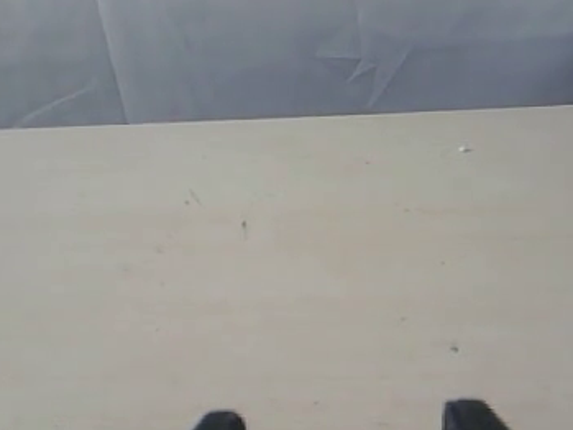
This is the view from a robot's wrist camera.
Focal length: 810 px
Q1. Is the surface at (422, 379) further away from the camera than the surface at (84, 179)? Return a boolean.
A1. False

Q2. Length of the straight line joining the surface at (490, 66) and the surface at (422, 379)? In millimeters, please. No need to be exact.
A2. Measured point to point, the surface at (490, 66) and the surface at (422, 379) are 498 mm apart.

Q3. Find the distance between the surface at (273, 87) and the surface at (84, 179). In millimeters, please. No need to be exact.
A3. The surface at (84, 179) lies at a distance from the surface at (273, 87) of about 287 mm.

